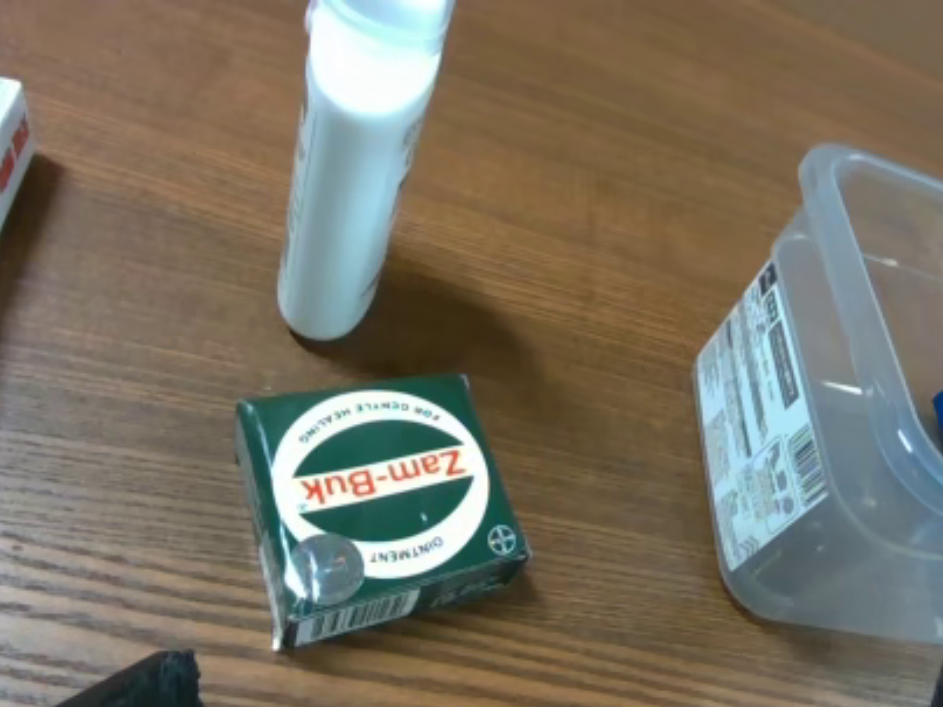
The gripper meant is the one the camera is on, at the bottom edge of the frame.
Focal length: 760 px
**Question:** Before grasping the white bottle, does the gripper need to go left?
**Answer:** Yep

**Question:** how far is the green Zam-Buk box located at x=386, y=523 off the gripper centerline, left or right? Round it.
**Answer:** Left: 0.05 metres

**Question:** By how much should the gripper move forward to bring its tips level with the white bottle? Round it.
**Answer:** Roughly 0.13 metres

**Question:** Up or down in my own frame, to aim at the white bottle?
**Answer:** Up

**Question:** How far forward is the green Zam-Buk box, measured from the fingertips along where the gripper points? Round it.
**Answer:** Roughly 0.09 metres

